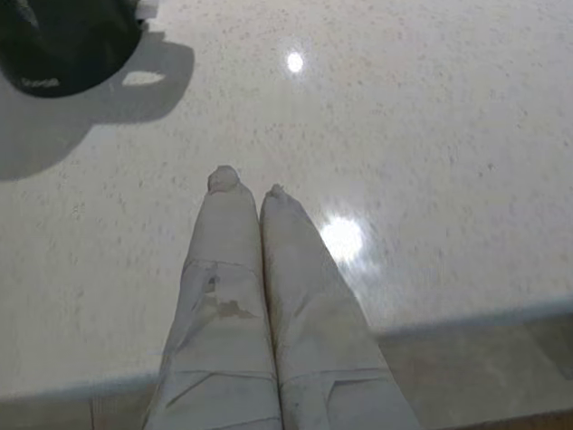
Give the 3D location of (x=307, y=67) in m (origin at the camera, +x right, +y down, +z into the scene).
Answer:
(0.014, -0.113, 0.462)

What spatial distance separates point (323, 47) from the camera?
469 mm

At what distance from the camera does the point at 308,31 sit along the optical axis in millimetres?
478

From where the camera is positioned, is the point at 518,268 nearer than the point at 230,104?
Yes

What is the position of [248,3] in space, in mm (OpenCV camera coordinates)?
(-34, -177, 497)

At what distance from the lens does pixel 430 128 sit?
0.428 m

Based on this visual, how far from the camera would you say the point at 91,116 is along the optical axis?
46.6 centimetres

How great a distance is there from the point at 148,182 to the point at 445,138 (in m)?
0.214

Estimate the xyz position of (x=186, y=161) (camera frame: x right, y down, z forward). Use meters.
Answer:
(-0.077, -0.040, 0.437)

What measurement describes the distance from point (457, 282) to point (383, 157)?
10.1 cm

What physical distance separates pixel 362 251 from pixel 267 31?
0.673ft

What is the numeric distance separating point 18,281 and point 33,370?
0.228 ft

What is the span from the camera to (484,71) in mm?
444

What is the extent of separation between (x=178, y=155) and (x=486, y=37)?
0.242 m

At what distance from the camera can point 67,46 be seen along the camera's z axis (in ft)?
1.448

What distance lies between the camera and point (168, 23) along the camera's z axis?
498 mm

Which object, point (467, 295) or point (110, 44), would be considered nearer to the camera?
point (467, 295)

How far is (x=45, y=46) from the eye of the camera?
0.435 m

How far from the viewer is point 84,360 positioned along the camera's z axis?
37.8 centimetres

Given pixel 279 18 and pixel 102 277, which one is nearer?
pixel 102 277

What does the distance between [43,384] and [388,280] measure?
0.793 feet
